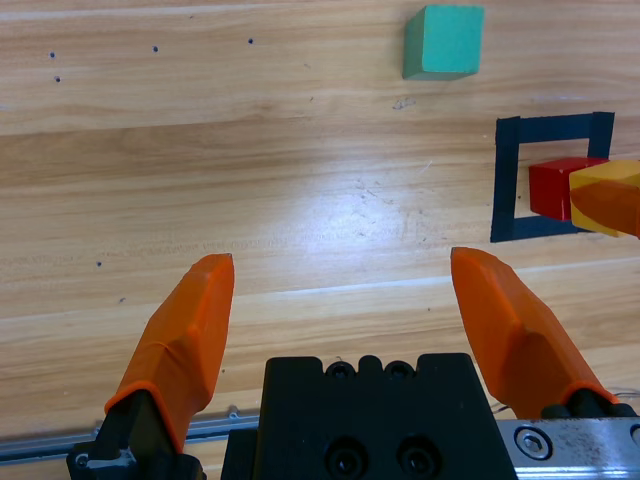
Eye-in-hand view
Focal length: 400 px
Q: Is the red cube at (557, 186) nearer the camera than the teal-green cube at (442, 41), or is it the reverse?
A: The teal-green cube, by the look of it.
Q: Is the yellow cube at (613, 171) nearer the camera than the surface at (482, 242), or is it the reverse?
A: The yellow cube at (613, 171), by the look of it.
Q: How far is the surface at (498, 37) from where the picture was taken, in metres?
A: Maybe 0.297 metres.
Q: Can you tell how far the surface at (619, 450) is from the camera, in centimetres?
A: Depth: 6.8 centimetres.
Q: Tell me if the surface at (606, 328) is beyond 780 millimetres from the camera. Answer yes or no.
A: No.
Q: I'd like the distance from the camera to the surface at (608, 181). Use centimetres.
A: 25.3 centimetres.
